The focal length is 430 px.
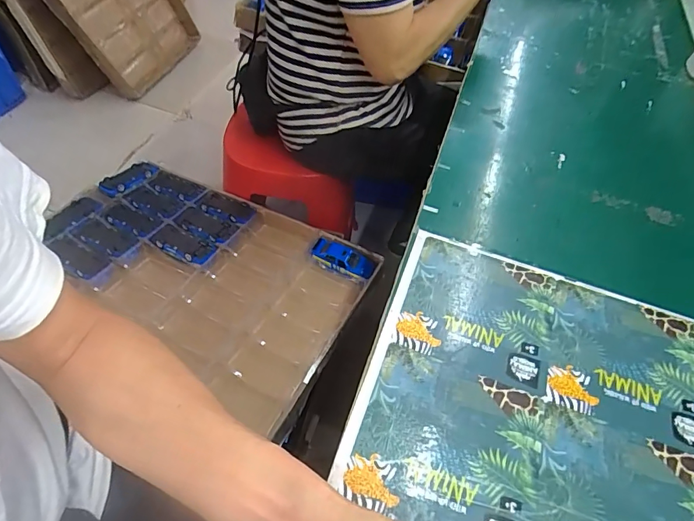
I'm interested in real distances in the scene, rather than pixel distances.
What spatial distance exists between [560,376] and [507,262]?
129 mm

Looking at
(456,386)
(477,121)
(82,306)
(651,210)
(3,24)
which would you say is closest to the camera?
(82,306)

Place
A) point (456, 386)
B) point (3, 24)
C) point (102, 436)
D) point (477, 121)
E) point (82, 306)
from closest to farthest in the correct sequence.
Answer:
point (102, 436)
point (82, 306)
point (456, 386)
point (477, 121)
point (3, 24)

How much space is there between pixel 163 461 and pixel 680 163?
69.9 centimetres

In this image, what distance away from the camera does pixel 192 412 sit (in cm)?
30.4

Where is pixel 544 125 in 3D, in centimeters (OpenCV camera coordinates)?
(28.4, -19.4, 61.7)

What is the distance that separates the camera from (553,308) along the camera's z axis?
436 mm

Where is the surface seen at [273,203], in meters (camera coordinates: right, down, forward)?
(-0.167, -0.129, 0.973)

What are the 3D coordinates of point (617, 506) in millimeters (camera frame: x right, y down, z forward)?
(210, 190, 333)

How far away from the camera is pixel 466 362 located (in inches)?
15.58

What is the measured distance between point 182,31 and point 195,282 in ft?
5.633

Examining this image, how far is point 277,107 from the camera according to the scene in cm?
81.5

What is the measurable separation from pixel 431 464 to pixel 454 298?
16.1 centimetres

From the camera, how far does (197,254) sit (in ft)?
2.778

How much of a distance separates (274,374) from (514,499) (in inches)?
18.37

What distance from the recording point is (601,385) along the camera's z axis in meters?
0.392

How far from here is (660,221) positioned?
52.6 centimetres

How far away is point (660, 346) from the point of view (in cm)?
42.2

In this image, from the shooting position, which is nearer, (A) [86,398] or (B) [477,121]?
(A) [86,398]

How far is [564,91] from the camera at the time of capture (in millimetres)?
682

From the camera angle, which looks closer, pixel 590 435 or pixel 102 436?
pixel 102 436

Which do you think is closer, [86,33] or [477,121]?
[477,121]

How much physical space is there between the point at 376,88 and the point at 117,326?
593 mm
